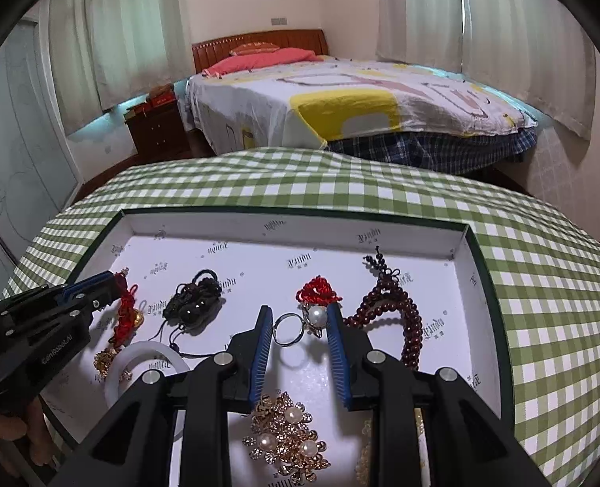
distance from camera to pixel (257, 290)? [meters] 0.168
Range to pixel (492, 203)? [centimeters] 23.8
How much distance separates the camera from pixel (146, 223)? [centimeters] 21.5
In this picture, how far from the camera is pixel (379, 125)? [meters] 0.395
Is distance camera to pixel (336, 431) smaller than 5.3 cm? no
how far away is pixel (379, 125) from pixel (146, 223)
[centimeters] 40.6
